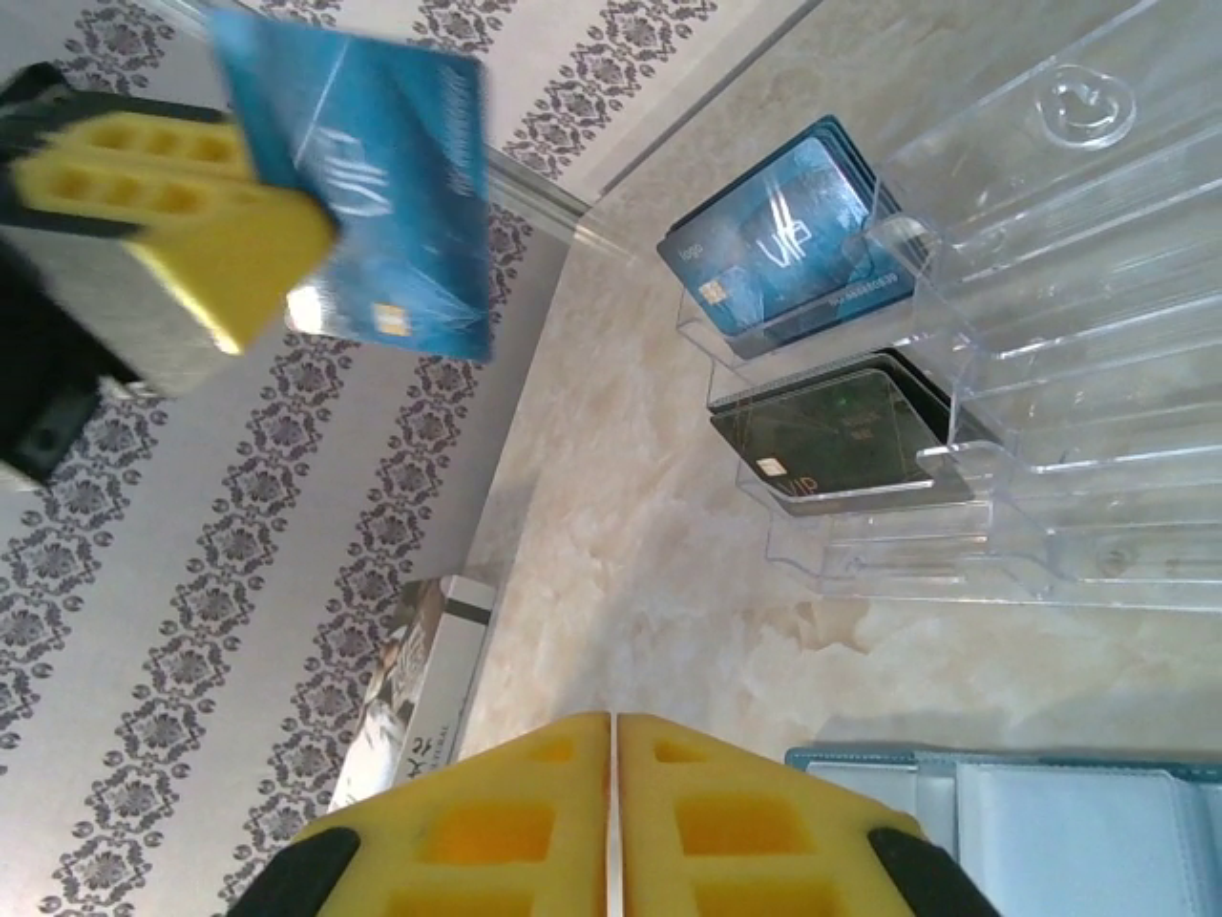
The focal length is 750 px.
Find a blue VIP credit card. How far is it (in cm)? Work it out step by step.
Position in the image: (774, 256)
Edges: (742, 178), (843, 320)
Size in the image = √((843 − 742)² + (320 − 178)²) = 174 px
True size ≈ 5.6 cm
Distance = focal length × true size ÷ size in the image = 750 × 5.6 ÷ 174 = 24.1 cm
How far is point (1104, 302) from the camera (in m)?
0.25
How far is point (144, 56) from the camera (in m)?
0.72
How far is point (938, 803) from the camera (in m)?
0.23
